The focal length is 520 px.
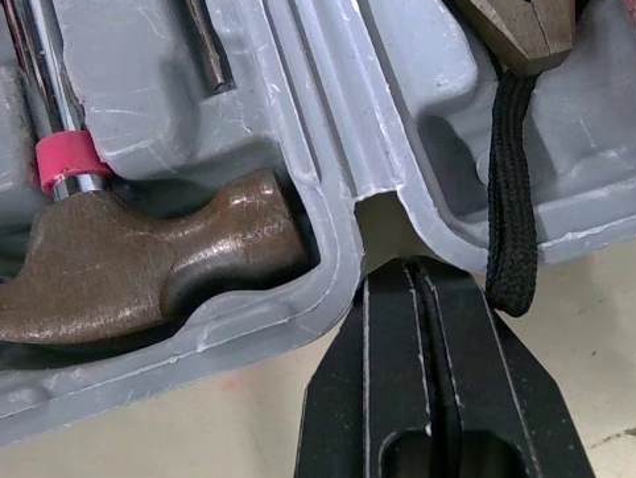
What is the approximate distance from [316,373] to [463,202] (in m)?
0.046

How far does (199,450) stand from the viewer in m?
0.105

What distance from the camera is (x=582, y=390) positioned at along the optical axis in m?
0.092

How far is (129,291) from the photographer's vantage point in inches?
3.61

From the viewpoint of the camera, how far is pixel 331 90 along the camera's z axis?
0.091 metres

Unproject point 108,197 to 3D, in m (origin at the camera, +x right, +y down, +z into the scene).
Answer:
(-0.038, -0.008, 0.097)

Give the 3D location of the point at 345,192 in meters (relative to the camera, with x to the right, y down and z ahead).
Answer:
(0.005, -0.008, 0.088)

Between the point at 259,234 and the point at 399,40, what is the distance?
0.042m

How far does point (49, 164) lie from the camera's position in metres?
0.099

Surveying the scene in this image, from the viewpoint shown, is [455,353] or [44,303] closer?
[455,353]

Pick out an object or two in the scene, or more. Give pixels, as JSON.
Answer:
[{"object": "black cord", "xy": [506, 204]}]

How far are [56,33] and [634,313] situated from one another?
0.124 m

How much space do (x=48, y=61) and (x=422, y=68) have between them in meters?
0.072

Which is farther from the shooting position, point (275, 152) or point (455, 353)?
point (275, 152)

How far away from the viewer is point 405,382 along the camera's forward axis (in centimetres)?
6.3

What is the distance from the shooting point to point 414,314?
0.079 meters

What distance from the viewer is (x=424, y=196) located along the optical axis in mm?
85

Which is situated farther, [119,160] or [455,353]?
[119,160]
